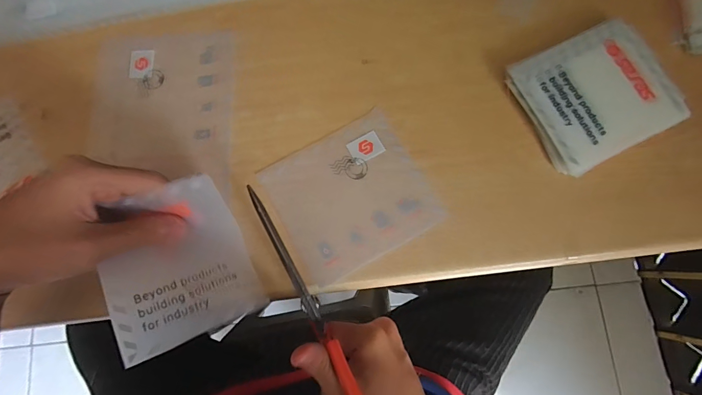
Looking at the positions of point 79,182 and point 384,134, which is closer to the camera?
point 79,182

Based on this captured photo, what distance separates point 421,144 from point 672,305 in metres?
1.110

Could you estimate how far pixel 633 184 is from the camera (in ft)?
0.936

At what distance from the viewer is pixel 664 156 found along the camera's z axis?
0.947 feet

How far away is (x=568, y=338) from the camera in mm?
1009

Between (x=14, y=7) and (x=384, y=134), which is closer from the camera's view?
(x=384, y=134)

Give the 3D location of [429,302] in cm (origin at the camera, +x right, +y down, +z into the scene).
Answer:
(11.3, 15.1, 50.3)

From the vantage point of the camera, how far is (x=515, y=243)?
284 millimetres

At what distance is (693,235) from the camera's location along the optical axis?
0.903 ft

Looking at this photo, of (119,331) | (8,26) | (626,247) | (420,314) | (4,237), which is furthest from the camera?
(420,314)

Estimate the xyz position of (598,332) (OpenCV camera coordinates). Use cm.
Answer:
(69.0, 37.7, 97.2)

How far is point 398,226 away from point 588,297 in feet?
3.250

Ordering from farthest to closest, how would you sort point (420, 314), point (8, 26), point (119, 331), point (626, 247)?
point (420, 314)
point (8, 26)
point (626, 247)
point (119, 331)

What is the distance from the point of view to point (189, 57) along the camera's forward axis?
0.318m

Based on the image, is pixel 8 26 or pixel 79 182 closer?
pixel 79 182

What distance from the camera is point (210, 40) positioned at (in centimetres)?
31.9

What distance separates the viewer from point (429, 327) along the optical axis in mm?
474

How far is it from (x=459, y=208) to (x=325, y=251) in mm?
116

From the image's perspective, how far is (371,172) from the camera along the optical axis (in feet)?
0.963

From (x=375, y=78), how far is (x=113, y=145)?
0.771 ft

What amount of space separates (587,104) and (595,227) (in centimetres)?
10.0

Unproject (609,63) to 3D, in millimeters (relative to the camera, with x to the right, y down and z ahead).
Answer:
(215, -111, 290)

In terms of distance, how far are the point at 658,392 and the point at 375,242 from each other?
3.683 feet
